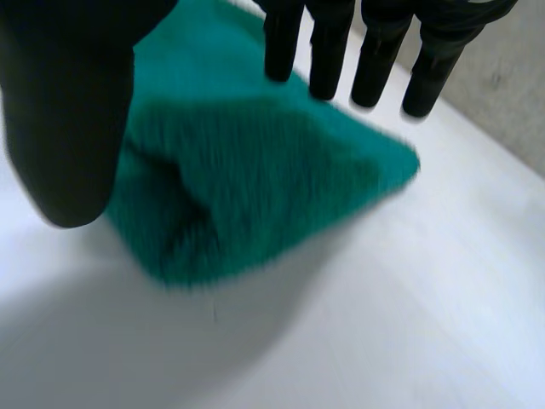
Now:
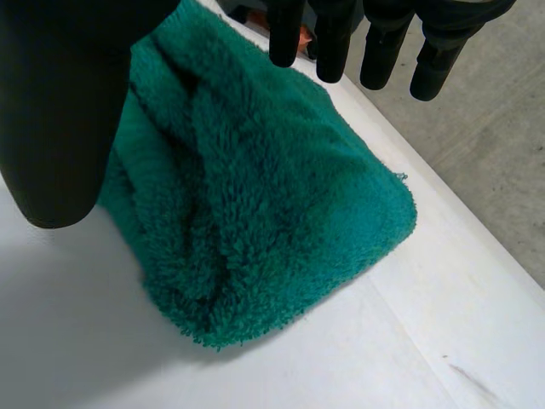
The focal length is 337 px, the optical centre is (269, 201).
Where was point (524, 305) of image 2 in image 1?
[465, 153]
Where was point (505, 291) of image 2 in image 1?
[441, 142]
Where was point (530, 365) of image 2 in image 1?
[447, 192]
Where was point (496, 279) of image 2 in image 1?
[432, 134]
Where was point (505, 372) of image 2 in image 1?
[410, 195]
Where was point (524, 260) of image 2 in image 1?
[479, 120]
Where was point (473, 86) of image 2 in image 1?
out of view
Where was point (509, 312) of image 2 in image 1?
[439, 156]
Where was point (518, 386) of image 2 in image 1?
[422, 204]
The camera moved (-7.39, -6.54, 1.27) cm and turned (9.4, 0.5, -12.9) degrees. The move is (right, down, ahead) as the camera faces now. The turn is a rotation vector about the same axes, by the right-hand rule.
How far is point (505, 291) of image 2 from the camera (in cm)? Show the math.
Same point in image 1: (441, 142)
Lens distortion: small
With the camera's turn undone = (441, 142) rotated by (-9.4, -0.5, 12.9) degrees = (439, 237)
Shift in x = 439 − 505 = -66 px
Pixels from centre = 439 − 269 = 170 px
Depth = (focal length × move right − pixels from centre × move ahead) / shift = (337 × (-7.39) − 170 × 1.27) / (-66) = (-2490.43 − 215.9) / (-66) = -2706.33 / (-66) = 41.0 cm
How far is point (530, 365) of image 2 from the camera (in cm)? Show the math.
Same point in image 1: (447, 192)
Lens distortion: small
With the camera's turn undone = (447, 192) rotated by (-9.4, -0.5, 12.9) degrees = (438, 288)
Shift in x = 438 − 530 = -92 px
Pixels from centre = 438 − 269 = 169 px
Depth = (focal length × move right − pixels from centre × move ahead) / shift = (337 × (-7.39) − 169 × 1.27) / (-92) = (-2490.43 − 214.63) / (-92) = -2705.06 / (-92) = 29.4 cm
